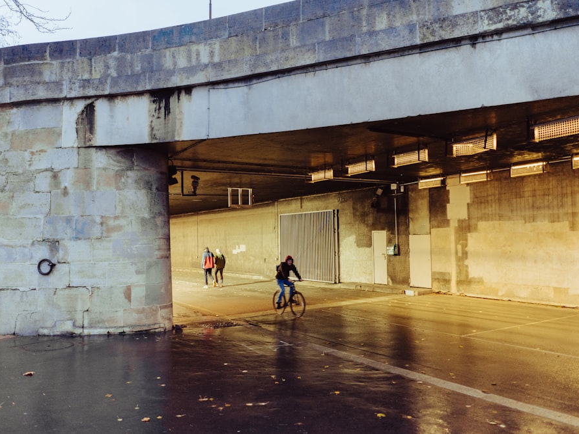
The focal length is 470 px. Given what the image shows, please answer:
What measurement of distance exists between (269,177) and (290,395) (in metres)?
10.6

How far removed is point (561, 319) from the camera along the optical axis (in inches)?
454

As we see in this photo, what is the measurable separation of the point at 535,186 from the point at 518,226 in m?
1.29

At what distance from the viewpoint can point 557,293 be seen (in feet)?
44.3

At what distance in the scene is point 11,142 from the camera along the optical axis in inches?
411

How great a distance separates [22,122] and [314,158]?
22.6 feet

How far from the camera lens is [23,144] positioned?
1040 cm

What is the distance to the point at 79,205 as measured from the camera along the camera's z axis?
33.6ft

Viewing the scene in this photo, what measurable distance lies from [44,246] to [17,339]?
1.96m

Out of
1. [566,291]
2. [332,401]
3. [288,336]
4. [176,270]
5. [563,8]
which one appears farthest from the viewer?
[176,270]

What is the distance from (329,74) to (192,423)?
628 centimetres

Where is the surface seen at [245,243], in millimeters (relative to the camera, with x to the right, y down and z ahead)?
(-2497, 1507, 26688)

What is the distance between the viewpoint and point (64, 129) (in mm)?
10344

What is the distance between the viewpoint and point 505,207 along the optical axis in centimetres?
1485

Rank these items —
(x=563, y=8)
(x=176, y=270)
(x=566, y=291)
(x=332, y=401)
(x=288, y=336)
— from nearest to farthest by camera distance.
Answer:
(x=332, y=401), (x=563, y=8), (x=288, y=336), (x=566, y=291), (x=176, y=270)

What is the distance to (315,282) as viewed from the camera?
2188cm

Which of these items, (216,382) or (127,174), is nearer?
(216,382)

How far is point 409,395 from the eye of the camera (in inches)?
238

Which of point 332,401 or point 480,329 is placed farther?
point 480,329

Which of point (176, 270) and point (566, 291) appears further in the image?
point (176, 270)

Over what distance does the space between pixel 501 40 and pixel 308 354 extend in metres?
6.16

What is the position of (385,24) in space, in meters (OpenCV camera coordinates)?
(1.67, -3.34, 8.19)

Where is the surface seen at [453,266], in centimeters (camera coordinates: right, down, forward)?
(574, 173, 1650)
